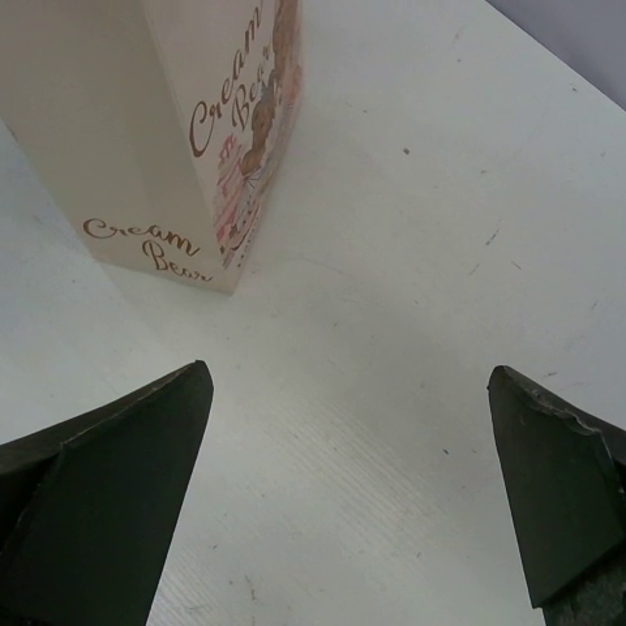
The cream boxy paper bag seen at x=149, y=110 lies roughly 6.0 in from the fingertips.
